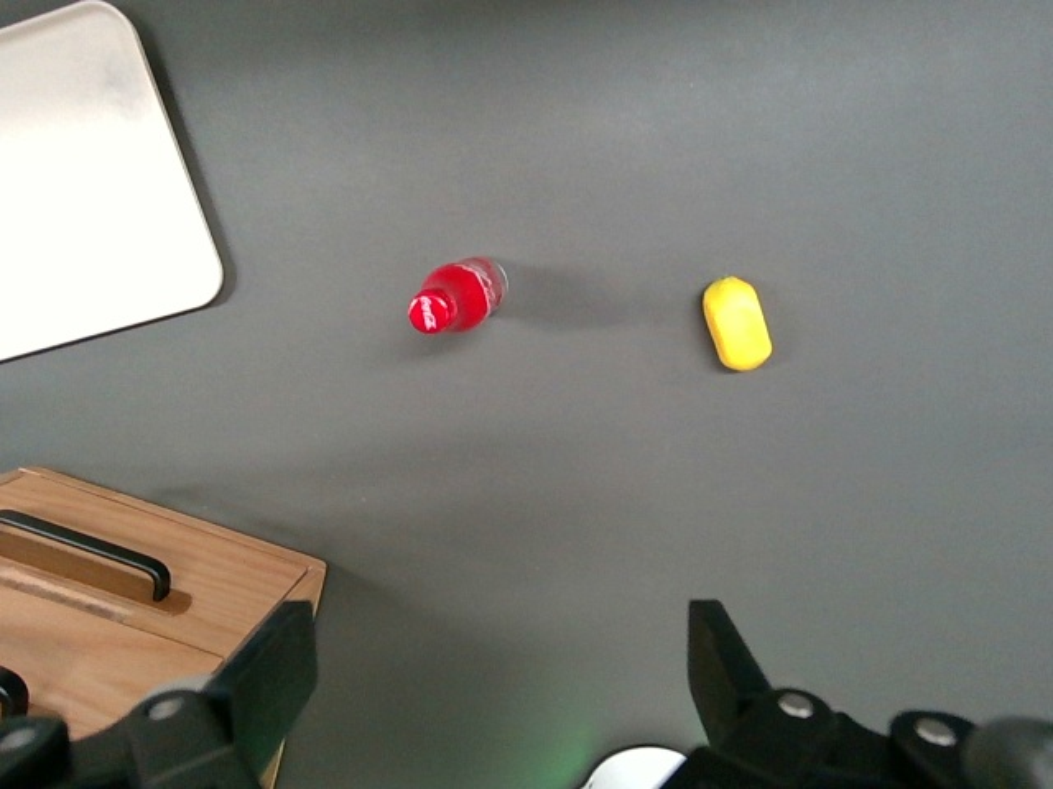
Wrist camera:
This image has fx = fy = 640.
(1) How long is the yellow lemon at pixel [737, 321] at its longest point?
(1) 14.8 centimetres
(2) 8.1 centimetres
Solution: 2
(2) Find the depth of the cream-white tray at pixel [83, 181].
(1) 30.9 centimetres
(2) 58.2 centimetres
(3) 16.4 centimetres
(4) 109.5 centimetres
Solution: 2
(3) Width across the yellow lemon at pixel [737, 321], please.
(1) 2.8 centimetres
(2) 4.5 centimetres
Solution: 2
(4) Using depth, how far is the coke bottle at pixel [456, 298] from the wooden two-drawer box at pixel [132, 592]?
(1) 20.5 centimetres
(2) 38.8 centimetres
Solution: 2
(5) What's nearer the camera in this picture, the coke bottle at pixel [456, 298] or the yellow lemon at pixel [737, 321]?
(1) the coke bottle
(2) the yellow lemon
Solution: 1
